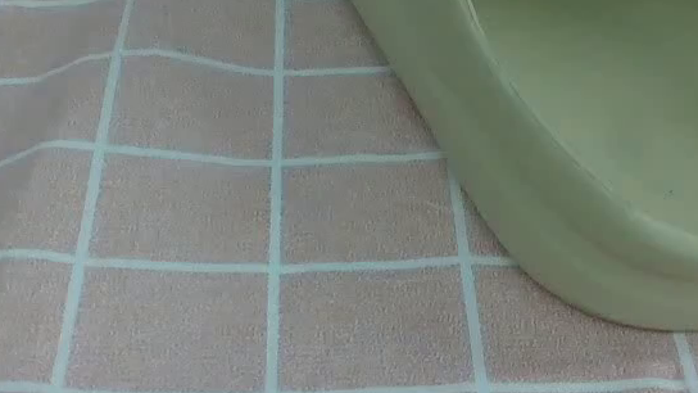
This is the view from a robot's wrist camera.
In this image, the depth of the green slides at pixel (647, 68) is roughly 12.6 in.
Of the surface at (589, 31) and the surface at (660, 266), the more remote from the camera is the surface at (589, 31).
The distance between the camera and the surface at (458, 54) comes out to 11.9 in.
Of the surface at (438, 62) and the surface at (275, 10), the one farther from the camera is the surface at (275, 10).
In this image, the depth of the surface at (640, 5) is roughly 13.2 in.
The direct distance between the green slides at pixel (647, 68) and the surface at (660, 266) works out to 3.1 in.
